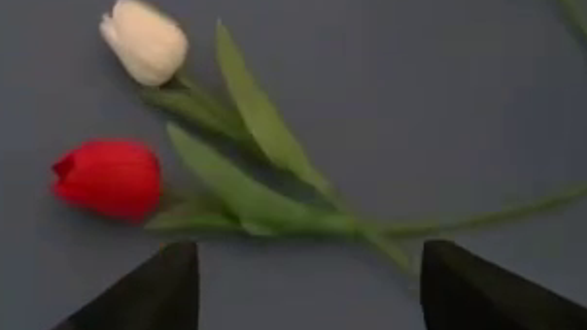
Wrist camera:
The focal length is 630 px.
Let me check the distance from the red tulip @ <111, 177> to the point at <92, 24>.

4.5 inches

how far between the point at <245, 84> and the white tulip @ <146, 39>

2.1 inches

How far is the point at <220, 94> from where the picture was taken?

13.2 inches

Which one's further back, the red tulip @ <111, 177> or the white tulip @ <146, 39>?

The white tulip

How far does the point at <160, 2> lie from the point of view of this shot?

14.0 inches

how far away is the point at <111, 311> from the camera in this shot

3.0 inches

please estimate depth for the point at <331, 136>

13.5 inches

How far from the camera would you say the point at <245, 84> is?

12.2 inches

